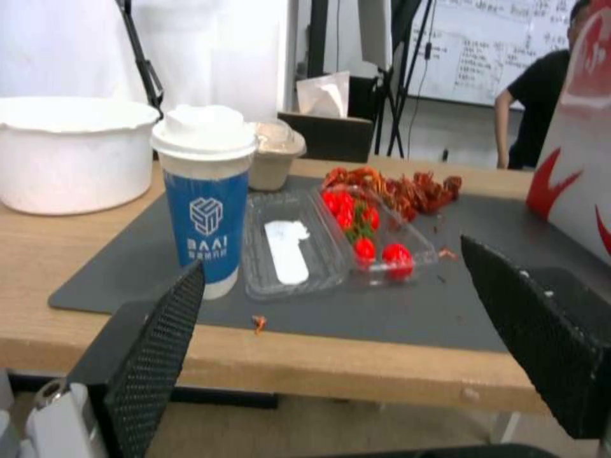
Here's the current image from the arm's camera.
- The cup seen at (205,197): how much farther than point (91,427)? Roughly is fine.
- Roughly 19 centimetres
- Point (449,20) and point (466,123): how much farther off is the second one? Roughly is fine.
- Roughly 42 centimetres
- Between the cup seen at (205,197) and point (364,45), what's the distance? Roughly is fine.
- Roughly 156 centimetres
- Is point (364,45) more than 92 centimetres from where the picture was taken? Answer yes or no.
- Yes
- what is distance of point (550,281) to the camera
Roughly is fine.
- Roughly 9 centimetres
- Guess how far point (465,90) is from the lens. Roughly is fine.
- Roughly 257 centimetres
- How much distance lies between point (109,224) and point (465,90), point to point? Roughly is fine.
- Roughly 283 centimetres
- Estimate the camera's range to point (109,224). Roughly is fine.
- Roughly 40 centimetres
